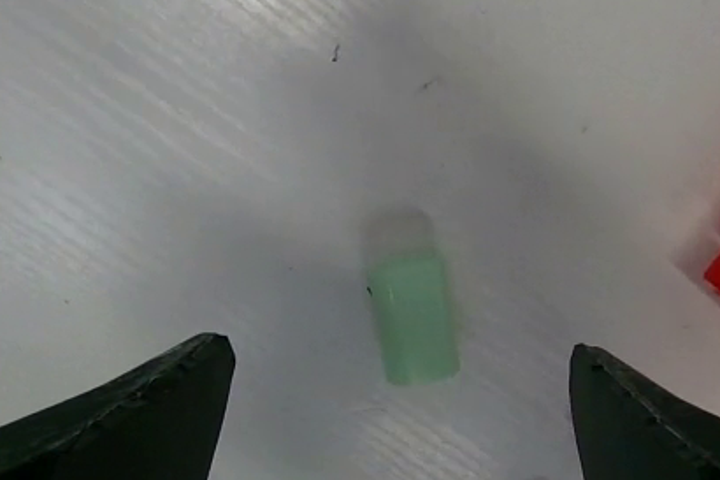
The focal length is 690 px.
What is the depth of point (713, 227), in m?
0.23
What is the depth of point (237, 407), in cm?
22.8
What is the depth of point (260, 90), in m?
0.20
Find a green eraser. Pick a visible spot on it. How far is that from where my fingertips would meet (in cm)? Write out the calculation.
Where the fingertips would meet: at (395, 356), depth ≈ 14.9 cm
Green eraser: at (410, 289), depth ≈ 21.0 cm
Ahead = object depth − fingertip depth = 21.0 − 14.9 = 6.1 cm
Right of the fingertips ≈ 0.2 cm
Down from the fingertips ≈ -1.3 cm
Total distance = √(ahead² + right² + down²) = √(6.1² + 0.2² + (-1.3)²) = 6.2 cm
